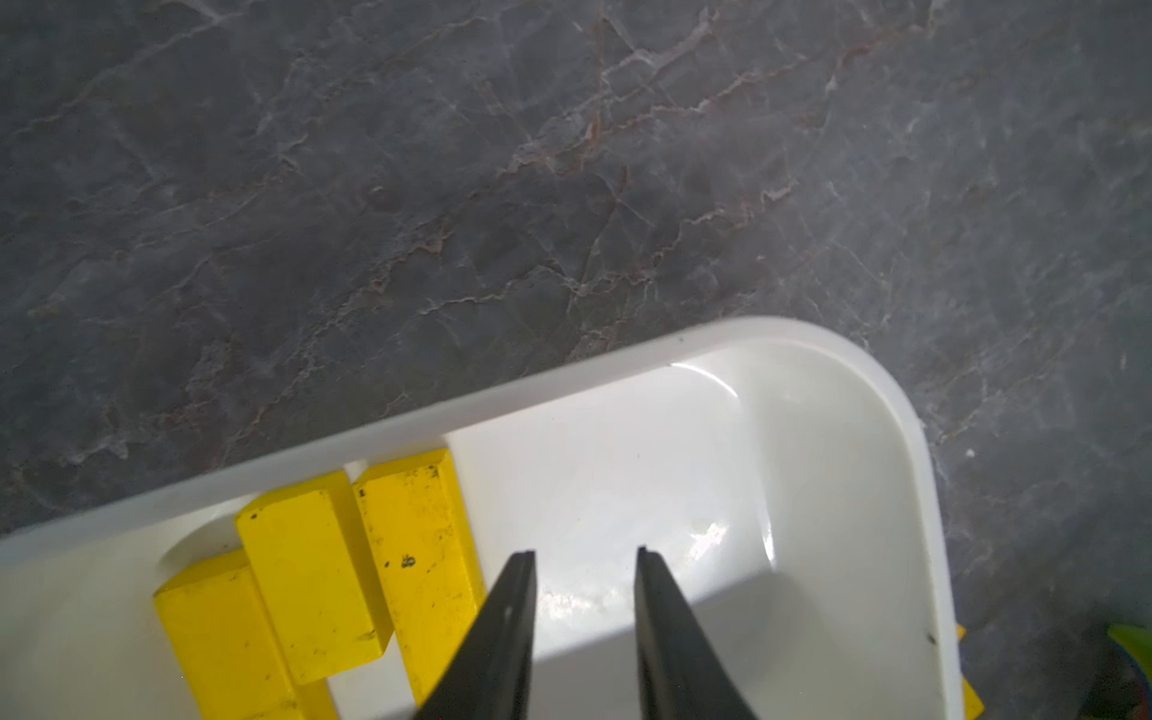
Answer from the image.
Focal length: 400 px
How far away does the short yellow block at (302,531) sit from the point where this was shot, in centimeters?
13.1
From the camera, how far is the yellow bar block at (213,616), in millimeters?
130
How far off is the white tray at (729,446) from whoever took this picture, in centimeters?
16.1
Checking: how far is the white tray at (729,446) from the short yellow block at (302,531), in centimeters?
15.5
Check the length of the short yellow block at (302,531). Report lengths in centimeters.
6.2
